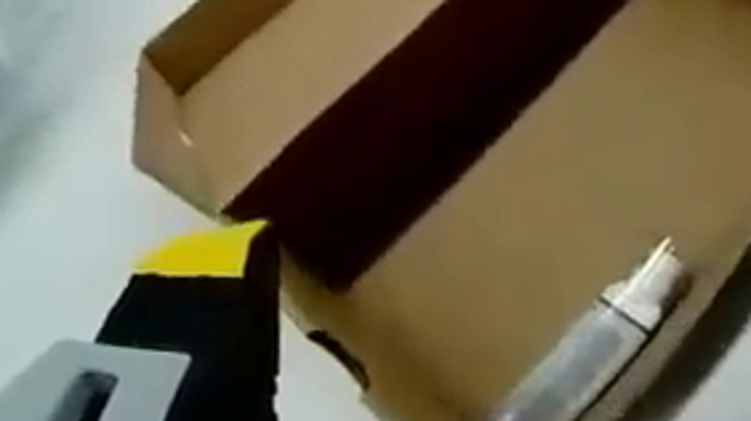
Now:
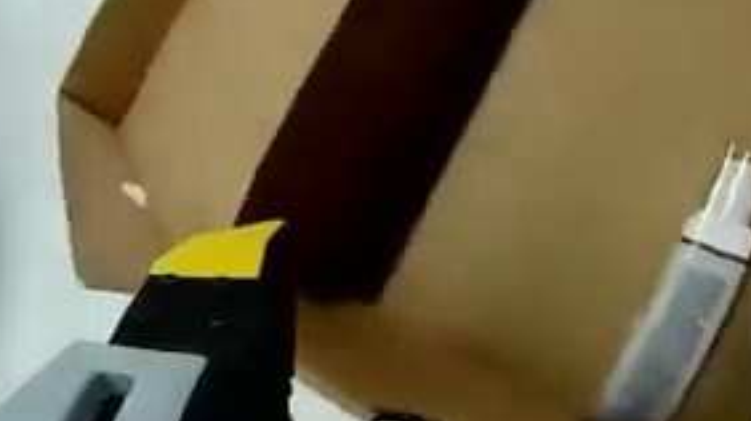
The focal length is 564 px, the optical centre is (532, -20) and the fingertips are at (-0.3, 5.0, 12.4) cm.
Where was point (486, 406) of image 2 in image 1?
[401, 379]
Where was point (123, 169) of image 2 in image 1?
[180, 123]
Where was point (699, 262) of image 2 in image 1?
[611, 322]
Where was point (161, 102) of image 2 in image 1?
[226, 86]
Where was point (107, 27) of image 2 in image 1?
[200, 16]
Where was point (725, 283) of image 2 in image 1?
[625, 344]
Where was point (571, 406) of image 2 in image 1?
[470, 418]
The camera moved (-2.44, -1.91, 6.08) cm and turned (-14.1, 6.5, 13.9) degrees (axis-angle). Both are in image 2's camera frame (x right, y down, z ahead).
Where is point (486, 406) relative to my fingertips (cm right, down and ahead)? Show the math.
Same point in image 1: (401, 379)
Lens distortion: large, but it mostly cancels out here
With the camera's turn undone = (401, 379) rotated by (14.1, -6.5, -13.9) degrees = (428, 229)
Disparity in y = 229 - 406 = -177 px
Pixels from centre = 229 - (-20) = 249 px
Depth = (focal length · move down - pixels from centre · move ahead) / disparity = (564 · (-1.91) - 249 · 6.08) / (-177) = (-1077.24 - 1513.92) / (-177) = -2591.16 / (-177) = 14.6 cm
Right of the camera ≈ -1.5 cm
Down from the camera ≈ 14.0 cm
From the fingertips = (right, down, depth) - fingertips = (-1.5, 14.0, 14.6) - (-0.3, 5.0, 12.4) = (-1.2, 9.0, 2.2) cm
Would the fingertips close on that exact spot? no
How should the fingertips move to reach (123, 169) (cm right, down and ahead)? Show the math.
Same point in image 1: (180, 123)
Lens distortion: large, but it mostly cancels out here
With the camera's turn undone = (180, 123) rotated by (14.1, -6.5, -13.9) degrees = (136, 77)
Disparity in y = 77 - 169 = -92 px
Pixels from centre = 77 - (-20) = 97 px
Depth = (focal length · move down - pixels from centre · move ahead) / disparity = (564 · (-1.91) - 97 · 6.08) / (-92) = (-1077.24 - 589.76) / (-92) = -1667 / (-92) = 18.1 cm
Right of the camera ≈ -17.2 cm
Down from the camera ≈ 8.0 cm
From the fingertips = (right, down, depth) - fingertips = (-17.2, 8.0, 18.1) - (-0.3, 5.0, 12.4) = (-16.9, 3.0, 5.7) cm
Would the fingertips close on that exact spot? no
